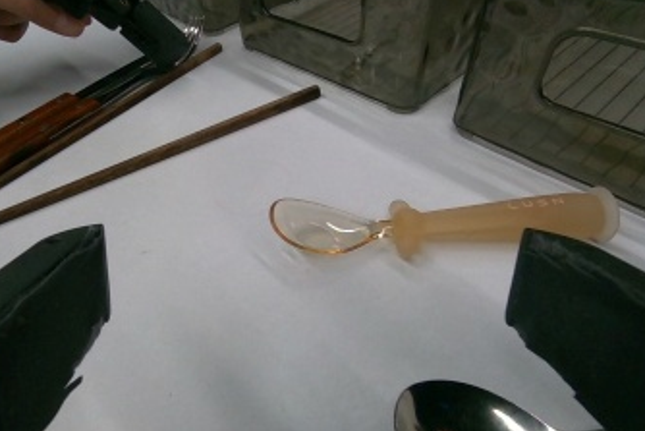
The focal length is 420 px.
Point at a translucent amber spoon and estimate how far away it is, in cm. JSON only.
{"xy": [323, 230], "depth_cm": 18.0}
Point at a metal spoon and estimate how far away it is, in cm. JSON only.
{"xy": [445, 408], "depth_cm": 11.1}
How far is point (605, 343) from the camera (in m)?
0.064
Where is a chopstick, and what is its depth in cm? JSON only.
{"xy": [308, 95], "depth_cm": 25.3}
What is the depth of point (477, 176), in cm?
19.1
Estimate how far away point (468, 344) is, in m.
0.139
